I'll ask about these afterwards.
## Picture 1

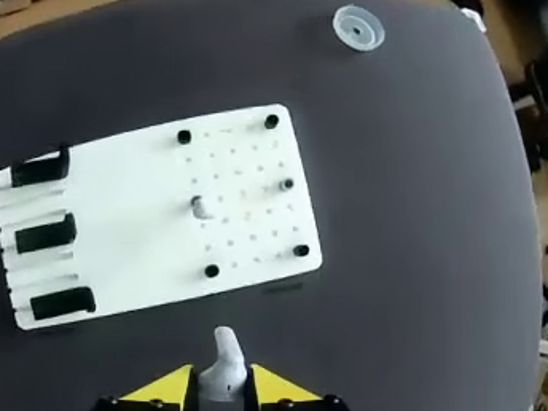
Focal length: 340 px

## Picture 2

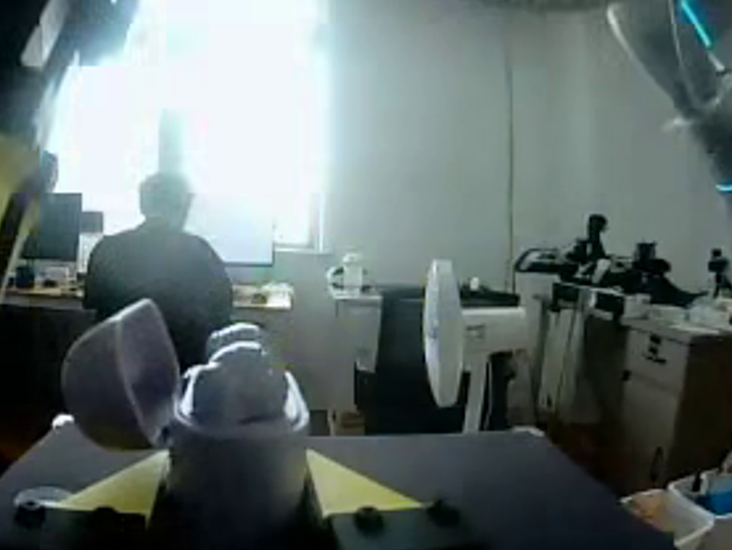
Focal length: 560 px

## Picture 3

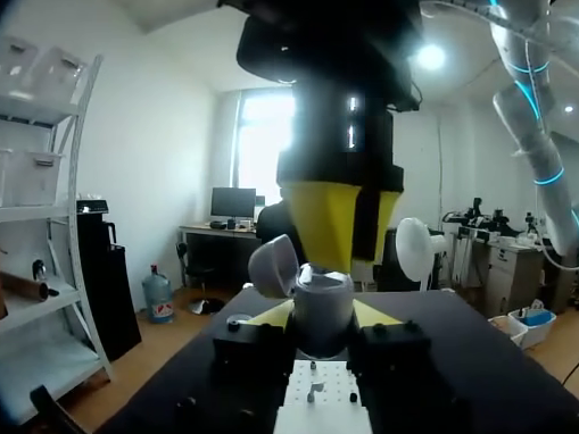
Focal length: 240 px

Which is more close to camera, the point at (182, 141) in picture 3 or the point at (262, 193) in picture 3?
the point at (182, 141) in picture 3
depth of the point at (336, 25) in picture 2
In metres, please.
2.834 meters
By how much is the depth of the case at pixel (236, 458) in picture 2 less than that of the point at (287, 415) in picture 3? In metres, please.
0.152 meters
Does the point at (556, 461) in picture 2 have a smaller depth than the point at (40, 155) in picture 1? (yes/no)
no
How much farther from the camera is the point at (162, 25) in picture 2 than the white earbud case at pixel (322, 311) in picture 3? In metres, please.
2.598 meters
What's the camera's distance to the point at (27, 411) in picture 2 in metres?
2.402 meters
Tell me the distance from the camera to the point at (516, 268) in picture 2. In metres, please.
2.415 meters
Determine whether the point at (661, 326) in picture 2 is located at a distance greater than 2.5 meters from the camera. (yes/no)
no
